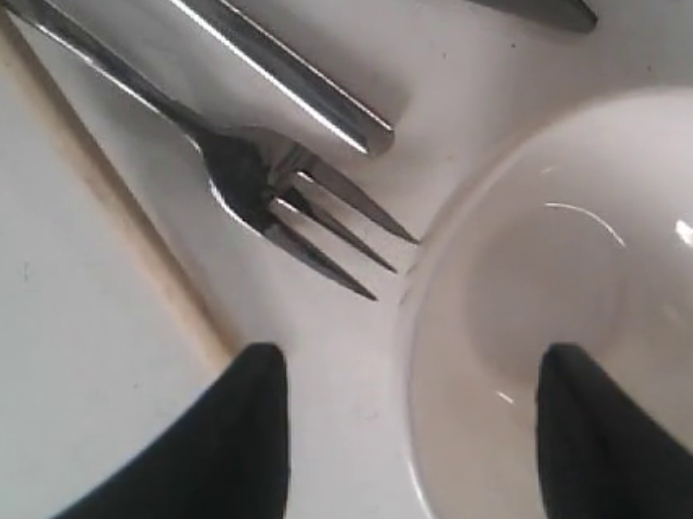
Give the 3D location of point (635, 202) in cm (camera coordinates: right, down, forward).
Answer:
(7.5, -1.5, 20.3)

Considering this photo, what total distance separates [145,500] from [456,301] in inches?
5.18

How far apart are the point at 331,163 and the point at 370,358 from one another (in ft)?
0.162

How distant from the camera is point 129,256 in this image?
0.596 feet

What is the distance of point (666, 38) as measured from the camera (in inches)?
8.24

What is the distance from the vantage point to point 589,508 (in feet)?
0.305

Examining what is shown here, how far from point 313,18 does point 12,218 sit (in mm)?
79

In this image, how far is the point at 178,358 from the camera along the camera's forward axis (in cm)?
18.8

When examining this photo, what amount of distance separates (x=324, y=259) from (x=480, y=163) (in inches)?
1.85

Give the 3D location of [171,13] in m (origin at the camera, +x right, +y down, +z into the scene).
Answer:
(-0.039, -0.054, 0.177)

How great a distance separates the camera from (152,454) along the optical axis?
89 mm

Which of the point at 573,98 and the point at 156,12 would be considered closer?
the point at 156,12

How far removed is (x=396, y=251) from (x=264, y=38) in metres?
0.060

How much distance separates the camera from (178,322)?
0.614 ft

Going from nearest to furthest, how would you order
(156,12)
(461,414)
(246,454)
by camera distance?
(246,454)
(156,12)
(461,414)

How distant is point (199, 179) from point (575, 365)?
106 mm

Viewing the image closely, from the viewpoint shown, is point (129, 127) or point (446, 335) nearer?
point (129, 127)

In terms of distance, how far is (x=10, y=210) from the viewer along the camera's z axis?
0.570ft

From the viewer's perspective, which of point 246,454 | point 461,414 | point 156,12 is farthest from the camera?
point 461,414

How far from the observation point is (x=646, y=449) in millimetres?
86

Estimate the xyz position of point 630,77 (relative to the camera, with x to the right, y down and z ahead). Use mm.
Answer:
(77, -49, 209)

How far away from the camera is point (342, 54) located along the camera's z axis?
0.619ft

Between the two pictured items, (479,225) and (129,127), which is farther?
(479,225)
